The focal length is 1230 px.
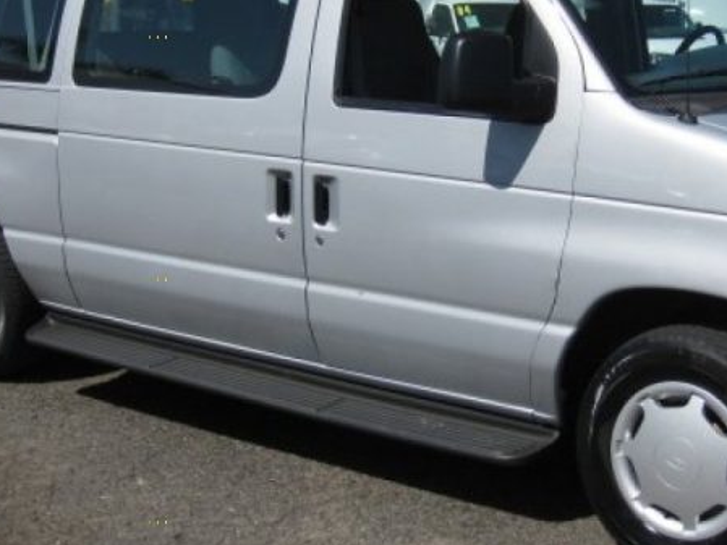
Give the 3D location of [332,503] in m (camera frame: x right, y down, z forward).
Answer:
(-0.10, 0.80, 4.33)

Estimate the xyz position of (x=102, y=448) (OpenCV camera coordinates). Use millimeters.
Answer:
(-1010, 684, 4969)

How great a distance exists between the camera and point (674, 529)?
3625 mm

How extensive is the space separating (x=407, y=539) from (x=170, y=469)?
111 centimetres

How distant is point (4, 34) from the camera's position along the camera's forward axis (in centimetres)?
561

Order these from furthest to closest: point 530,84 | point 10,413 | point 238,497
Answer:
point 10,413 → point 238,497 → point 530,84

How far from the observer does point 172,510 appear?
4323 millimetres

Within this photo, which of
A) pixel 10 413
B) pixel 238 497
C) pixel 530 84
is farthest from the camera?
pixel 10 413

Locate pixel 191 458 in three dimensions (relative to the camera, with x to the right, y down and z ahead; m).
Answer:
(-0.65, 0.71, 4.82)

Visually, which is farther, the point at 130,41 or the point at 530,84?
the point at 130,41

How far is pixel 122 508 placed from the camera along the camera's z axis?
171 inches

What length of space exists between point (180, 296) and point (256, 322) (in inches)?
15.5

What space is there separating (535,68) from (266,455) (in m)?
1.91

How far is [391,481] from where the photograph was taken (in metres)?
4.53

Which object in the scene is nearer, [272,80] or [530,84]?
[530,84]

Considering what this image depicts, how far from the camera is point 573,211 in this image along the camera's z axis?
3.69 m

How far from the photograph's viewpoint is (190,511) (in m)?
4.31

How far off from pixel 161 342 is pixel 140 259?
36 centimetres

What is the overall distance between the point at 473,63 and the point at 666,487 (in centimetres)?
138

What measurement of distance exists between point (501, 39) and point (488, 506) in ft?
5.33

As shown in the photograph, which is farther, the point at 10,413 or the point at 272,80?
the point at 10,413

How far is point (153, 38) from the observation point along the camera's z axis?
16.2 feet

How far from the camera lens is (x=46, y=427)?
17.2 feet
